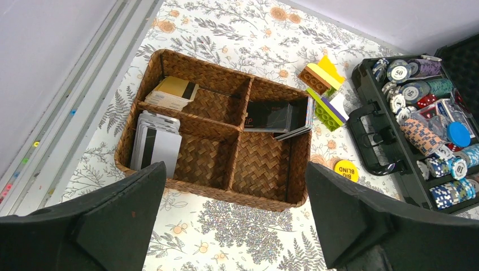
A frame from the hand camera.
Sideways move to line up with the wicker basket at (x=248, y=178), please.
right 16 mm

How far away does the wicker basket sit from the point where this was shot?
~407 mm

